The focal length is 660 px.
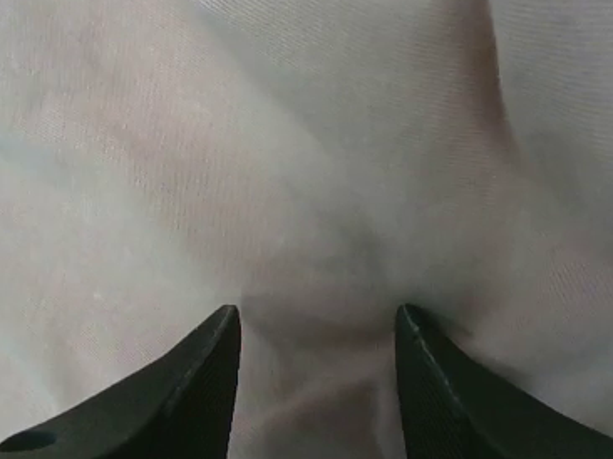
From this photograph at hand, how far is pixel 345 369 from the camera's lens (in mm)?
156

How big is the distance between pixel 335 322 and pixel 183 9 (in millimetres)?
79

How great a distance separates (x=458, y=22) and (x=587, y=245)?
4.7 centimetres

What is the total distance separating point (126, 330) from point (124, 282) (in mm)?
14

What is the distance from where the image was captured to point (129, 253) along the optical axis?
0.17 metres

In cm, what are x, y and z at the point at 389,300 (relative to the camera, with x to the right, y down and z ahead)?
(1.8, 1.6, 14.6)

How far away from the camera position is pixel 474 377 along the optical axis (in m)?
0.10

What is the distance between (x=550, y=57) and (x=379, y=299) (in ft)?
0.22

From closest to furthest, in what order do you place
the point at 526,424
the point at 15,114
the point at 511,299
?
the point at 526,424
the point at 511,299
the point at 15,114

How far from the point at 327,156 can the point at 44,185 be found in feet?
0.27

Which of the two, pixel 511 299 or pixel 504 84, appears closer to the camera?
pixel 504 84

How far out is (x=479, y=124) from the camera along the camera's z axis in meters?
0.12

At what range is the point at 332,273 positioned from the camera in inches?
5.83

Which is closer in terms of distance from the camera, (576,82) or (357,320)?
(576,82)

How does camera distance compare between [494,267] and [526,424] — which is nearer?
[526,424]

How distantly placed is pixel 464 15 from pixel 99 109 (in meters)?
0.09

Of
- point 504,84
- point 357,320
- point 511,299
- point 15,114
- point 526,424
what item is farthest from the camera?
point 15,114

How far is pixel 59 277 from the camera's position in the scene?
0.18m

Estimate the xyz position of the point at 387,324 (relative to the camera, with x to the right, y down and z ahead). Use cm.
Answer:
(1.8, 2.2, 14.9)

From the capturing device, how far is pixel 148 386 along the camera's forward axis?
9.6 centimetres

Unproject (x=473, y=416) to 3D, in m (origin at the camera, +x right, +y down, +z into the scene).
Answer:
(0.021, 0.024, 0.084)

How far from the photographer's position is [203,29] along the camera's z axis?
14.9cm

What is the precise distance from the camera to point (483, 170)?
12.7 cm
